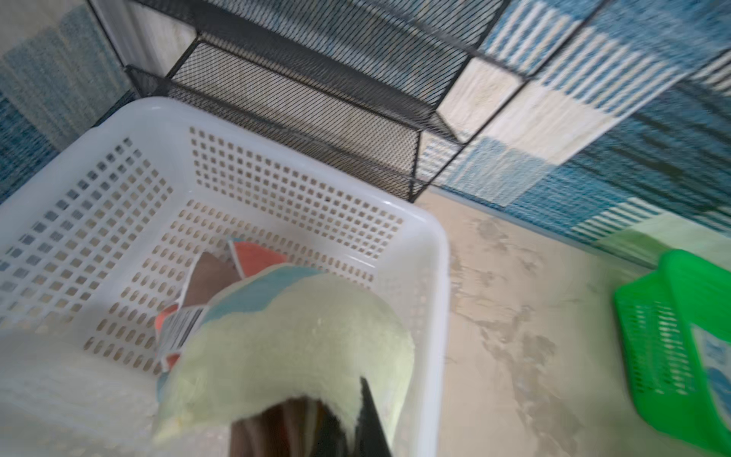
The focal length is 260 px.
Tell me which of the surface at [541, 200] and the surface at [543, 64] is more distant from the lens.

surface at [541, 200]

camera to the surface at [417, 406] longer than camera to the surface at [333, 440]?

yes

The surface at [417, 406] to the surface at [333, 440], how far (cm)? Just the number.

17.1

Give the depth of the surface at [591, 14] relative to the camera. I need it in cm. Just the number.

24.6

